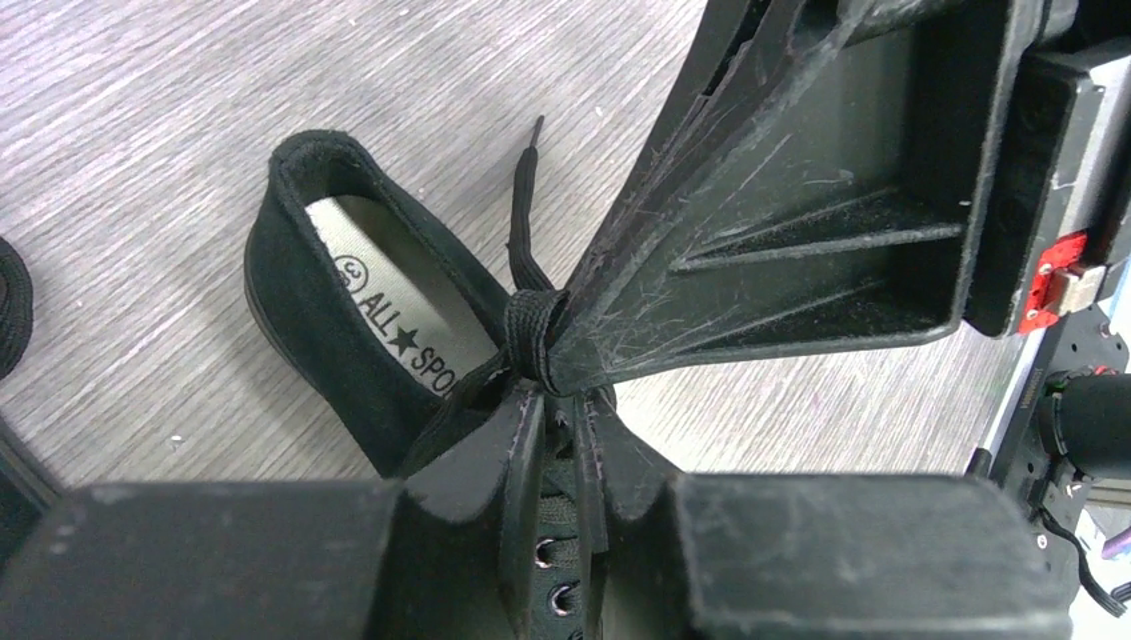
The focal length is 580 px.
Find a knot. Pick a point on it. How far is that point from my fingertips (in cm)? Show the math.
Where the fingertips would meet: at (553, 392), depth ≈ 14.9 cm
Knot: at (531, 312), depth ≈ 12.1 cm
Forward = object depth − fingertip depth = 12.1 − 14.9 = -2.8 cm
Right of the fingertips ≈ -0.4 cm
Down from the fingertips ≈ -2.0 cm
Distance = √(forward² + right² + down²) = √((-2.8)² + (-0.4)² + (-2.0)²) = 3.5 cm
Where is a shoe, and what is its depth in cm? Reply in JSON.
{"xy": [398, 326], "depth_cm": 19.7}
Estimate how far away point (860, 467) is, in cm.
29.8
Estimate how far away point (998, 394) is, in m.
0.357
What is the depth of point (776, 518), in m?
0.033
